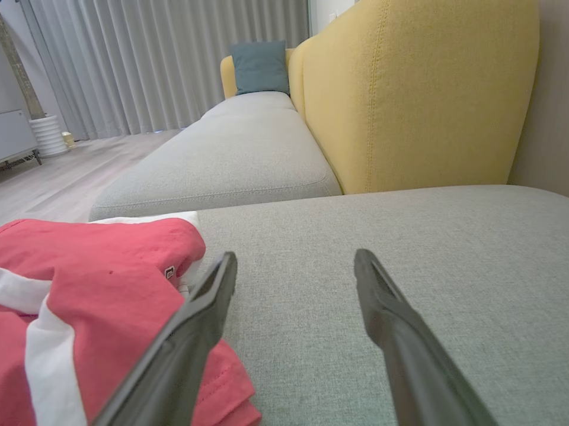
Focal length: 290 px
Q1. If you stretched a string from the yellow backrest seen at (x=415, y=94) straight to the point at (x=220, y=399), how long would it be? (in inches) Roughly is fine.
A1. About 20 in.

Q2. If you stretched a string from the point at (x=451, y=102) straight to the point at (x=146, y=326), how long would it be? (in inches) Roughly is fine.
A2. About 21 in.

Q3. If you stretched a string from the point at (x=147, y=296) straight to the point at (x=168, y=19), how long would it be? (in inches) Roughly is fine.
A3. About 153 in.

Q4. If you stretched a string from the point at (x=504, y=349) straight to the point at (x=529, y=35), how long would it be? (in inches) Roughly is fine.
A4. About 20 in.

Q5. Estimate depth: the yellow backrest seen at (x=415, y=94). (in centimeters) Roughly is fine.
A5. About 48 cm.

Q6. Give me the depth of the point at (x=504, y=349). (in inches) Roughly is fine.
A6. About 7 in.

